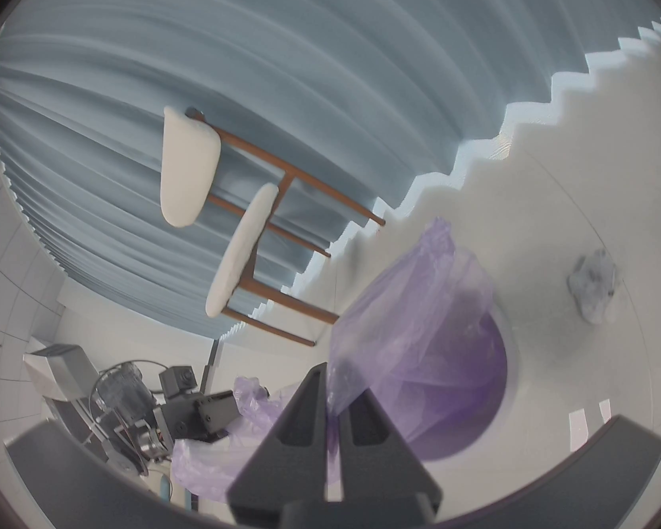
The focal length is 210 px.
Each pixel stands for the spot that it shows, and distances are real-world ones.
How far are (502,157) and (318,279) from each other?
2.861 ft

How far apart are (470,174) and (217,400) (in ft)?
2.429

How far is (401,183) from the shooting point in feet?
2.126

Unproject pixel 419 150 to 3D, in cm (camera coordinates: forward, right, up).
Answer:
(50.6, 24.8, 32.1)

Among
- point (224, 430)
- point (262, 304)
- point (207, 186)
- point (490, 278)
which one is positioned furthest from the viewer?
point (262, 304)

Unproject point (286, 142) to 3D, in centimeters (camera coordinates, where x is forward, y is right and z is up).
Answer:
(60.2, -14.5, 39.3)

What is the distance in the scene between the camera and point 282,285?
118.9cm

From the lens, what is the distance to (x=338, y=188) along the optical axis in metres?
0.722

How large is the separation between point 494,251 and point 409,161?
0.384 m

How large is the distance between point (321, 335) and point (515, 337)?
2.153 feet

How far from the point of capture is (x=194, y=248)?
972mm

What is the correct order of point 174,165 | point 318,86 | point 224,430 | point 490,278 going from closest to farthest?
point 224,430 → point 490,278 → point 318,86 → point 174,165

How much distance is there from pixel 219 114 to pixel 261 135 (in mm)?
144

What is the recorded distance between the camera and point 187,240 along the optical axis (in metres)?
0.895

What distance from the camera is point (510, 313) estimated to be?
0.308 m

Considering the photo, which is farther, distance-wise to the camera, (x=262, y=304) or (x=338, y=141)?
(x=262, y=304)

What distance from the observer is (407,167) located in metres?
0.630

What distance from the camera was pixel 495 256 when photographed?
37.3cm

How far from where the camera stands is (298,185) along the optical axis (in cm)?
66.0

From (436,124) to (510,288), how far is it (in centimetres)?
46.6

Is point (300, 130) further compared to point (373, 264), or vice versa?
point (373, 264)

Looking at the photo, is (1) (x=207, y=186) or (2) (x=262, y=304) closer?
(1) (x=207, y=186)

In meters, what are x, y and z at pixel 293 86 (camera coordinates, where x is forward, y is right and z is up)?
(0.440, -0.101, 0.471)
